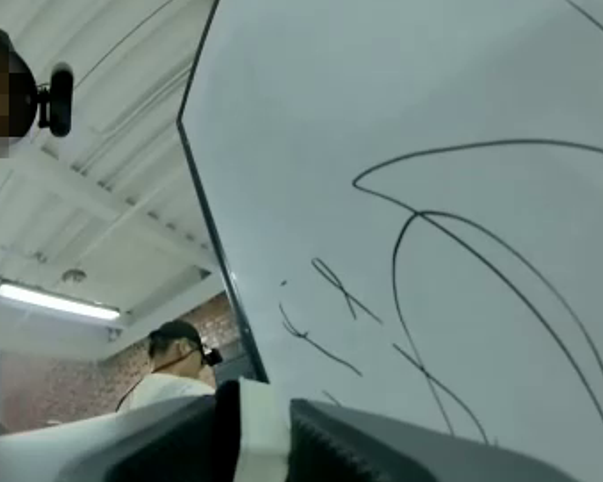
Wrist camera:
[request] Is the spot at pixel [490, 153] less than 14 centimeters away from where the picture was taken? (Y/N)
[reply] Y.
